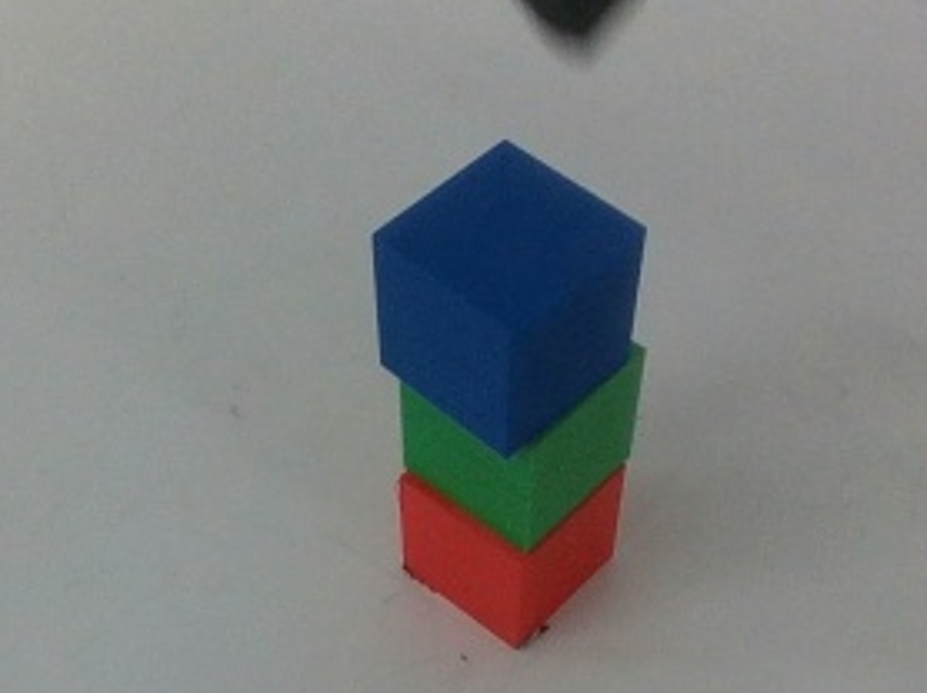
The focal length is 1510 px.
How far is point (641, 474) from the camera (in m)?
0.515
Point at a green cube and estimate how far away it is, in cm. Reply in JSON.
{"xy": [521, 488], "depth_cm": 41.7}
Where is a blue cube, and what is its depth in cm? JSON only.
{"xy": [508, 261], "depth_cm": 37.2}
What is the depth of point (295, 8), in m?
0.661
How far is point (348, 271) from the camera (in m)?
0.575
